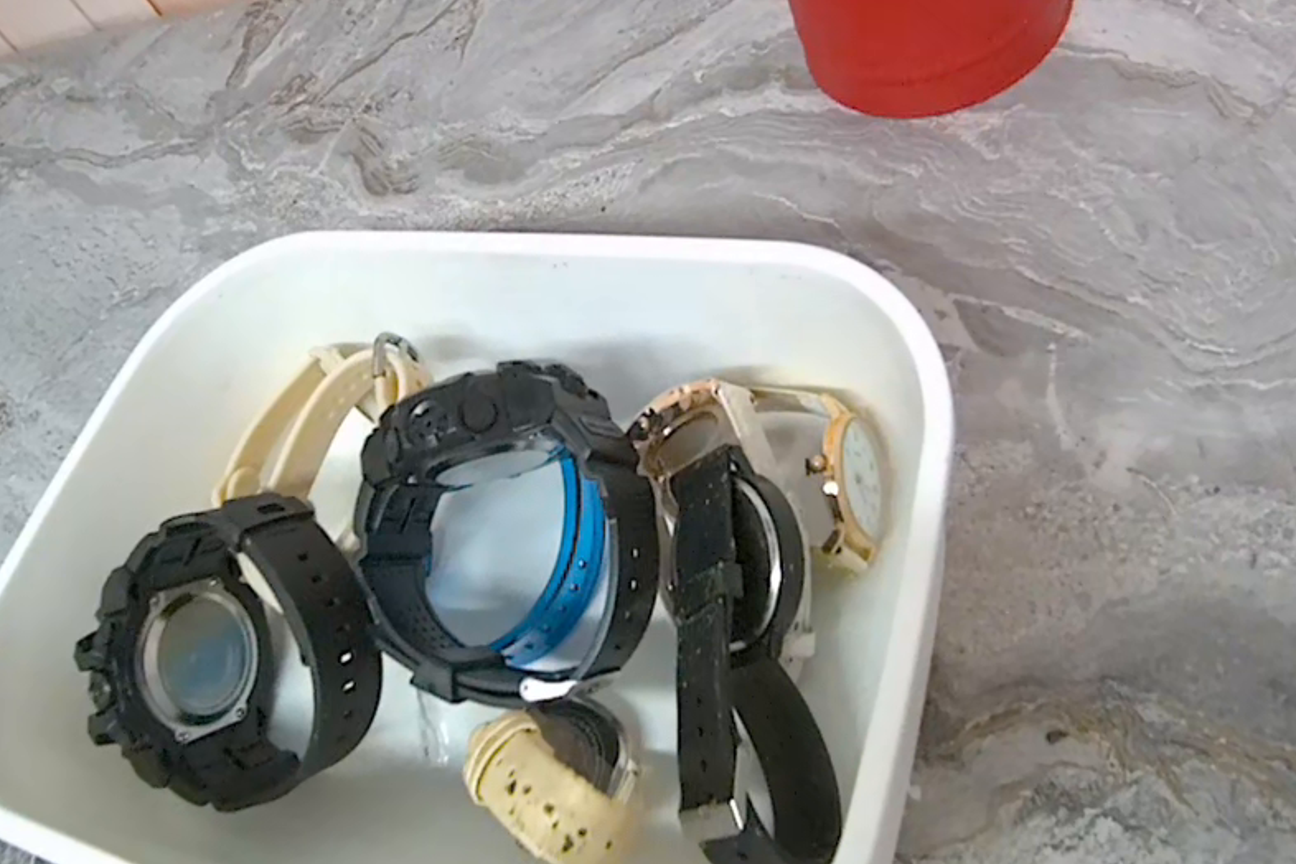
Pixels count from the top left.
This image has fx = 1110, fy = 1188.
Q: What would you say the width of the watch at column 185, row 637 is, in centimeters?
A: Approximately 7.7 centimeters.
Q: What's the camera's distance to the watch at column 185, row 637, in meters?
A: It's roughly 0.292 meters from the lens.
